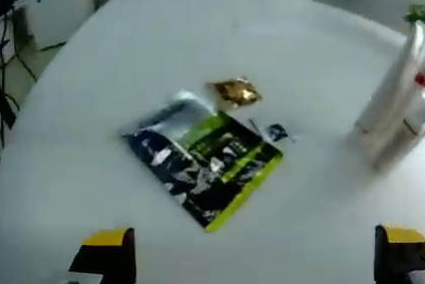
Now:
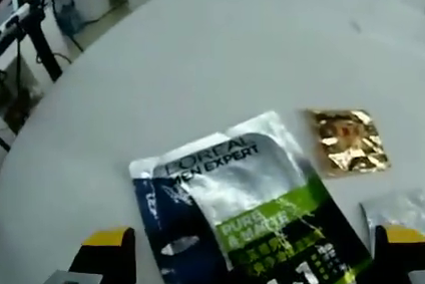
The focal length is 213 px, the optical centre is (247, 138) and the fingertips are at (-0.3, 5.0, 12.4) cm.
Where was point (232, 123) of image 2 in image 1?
[166, 97]
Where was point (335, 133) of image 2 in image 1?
[226, 90]
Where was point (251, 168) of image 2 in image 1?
[185, 114]
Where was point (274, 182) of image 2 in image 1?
[200, 117]
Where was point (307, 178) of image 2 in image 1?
[217, 112]
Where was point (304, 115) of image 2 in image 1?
[206, 85]
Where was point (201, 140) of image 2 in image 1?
[154, 108]
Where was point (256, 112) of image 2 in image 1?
[180, 89]
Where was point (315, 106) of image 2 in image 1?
[212, 80]
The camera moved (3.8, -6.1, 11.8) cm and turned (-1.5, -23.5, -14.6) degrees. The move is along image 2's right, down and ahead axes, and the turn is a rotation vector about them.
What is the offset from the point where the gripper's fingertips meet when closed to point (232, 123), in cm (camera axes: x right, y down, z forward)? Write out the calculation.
In image 1: (166, 97)
Lens distortion: too large to triangulate
Estimated depth ≈ 16.6 cm
Right of the camera = (x - centre x) · depth / focal length = (232 - 247) · 16.6 / 213 = -1.2 cm
Down from the camera = (y - centre y) · depth / focal length = (123 - 138) · 16.6 / 213 = -1.2 cm
From the fingertips = (right, down, depth) - fingertips = (-1.2, -1.2, 16.6) - (-0.3, 5.0, 12.4) = (-0.9, -6.2, 4.2) cm
Between the fingers? no
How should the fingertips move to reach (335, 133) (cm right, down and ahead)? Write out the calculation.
In image 1: (226, 90)
Lens distortion: small
With the camera's turn undone = (226, 90) rotated by (1.5, 23.5, 14.6) degrees = (330, 89)
Disparity in y = 89 - 133 = -44 px
Pixels from centre = 89 - 138 = -49 px
Depth = (focal length · move down - pixels from centre · move ahead) / disparity = (213 · (-6.1) - (-49) · 11.8) / (-44) = (-1299.3 - (-578.2)) / (-44) = -721.1 / (-44) = 16.4 cm
Right of the camera ≈ 7.2 cm
Down from the camera ≈ -0.4 cm
From the fingertips = (right, down, depth) - fingertips = (7.2, -0.4, 16.4) - (-0.3, 5.0, 12.4) = (7.5, -5.4, 4.0) cm
Between the fingers? no
